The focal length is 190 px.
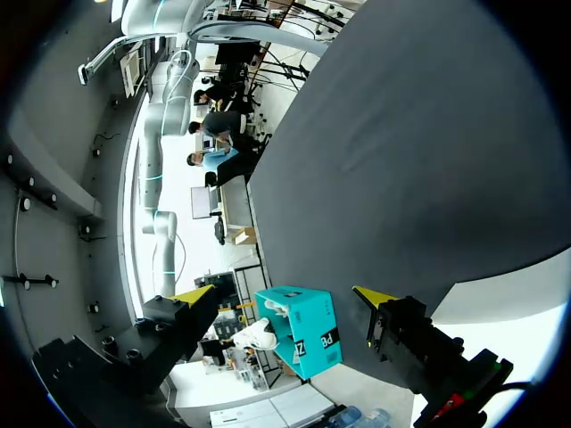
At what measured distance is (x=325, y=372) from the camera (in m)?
1.980

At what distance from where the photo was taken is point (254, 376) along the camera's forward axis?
8.223ft

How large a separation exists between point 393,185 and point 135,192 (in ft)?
12.933

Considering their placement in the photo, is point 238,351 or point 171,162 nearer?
point 238,351

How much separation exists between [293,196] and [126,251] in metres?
3.070

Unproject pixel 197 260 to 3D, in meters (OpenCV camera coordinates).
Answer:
(-1.518, 0.746, 3.027)

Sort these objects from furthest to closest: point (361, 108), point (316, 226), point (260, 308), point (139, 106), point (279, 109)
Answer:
point (139, 106), point (279, 109), point (260, 308), point (316, 226), point (361, 108)

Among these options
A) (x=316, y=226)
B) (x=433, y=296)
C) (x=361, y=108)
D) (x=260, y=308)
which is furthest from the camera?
(x=260, y=308)

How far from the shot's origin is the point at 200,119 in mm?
3657

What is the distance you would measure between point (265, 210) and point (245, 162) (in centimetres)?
166.0

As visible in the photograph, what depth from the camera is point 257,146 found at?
2.736 metres

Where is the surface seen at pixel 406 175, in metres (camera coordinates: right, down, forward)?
(0.233, -0.082, 0.297)

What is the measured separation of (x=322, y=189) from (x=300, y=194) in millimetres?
132

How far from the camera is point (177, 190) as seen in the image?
3169mm

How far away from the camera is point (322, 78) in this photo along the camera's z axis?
445mm

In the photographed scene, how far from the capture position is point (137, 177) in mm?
2831

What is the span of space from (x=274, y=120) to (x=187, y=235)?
241.6 cm

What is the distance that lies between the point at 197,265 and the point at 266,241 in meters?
2.510

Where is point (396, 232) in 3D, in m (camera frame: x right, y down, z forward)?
(0.229, 0.028, 0.334)

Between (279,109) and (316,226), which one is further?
(279,109)

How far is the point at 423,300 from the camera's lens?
0.272 m

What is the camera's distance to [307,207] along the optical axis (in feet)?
2.073
